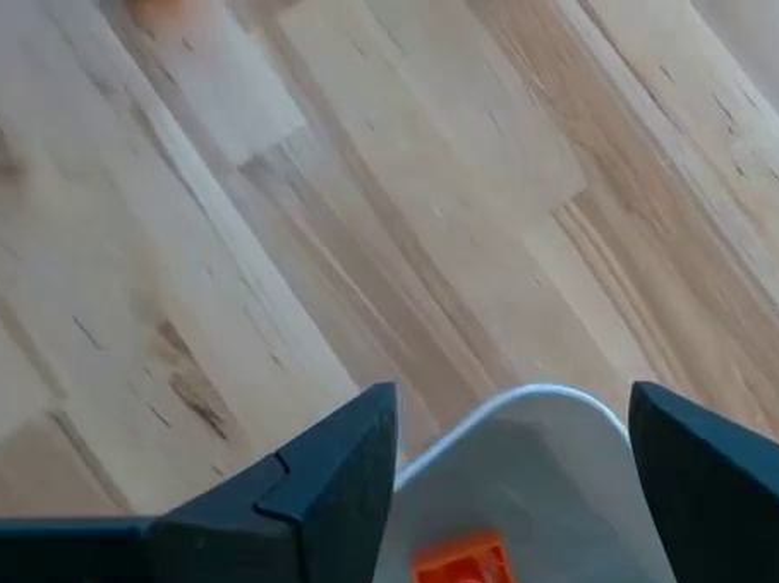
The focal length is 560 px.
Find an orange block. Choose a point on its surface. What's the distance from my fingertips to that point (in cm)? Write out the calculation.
Where the fingertips would meet: pixel (521, 406), depth ≈ 10.9 cm
Orange block: pixel (464, 580), depth ≈ 19.4 cm
Forward = object depth − fingertip depth = 19.4 − 10.9 = 8.5 cm
Right of the fingertips ≈ -1.2 cm
Down from the fingertips ≈ 7.5 cm
Total distance = √(forward² + right² + down²) = √(8.5² + (-1.2)² + 7.5²) = 11.4 cm
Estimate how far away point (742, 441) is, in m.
0.079
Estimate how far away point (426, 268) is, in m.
0.228
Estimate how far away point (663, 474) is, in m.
0.090
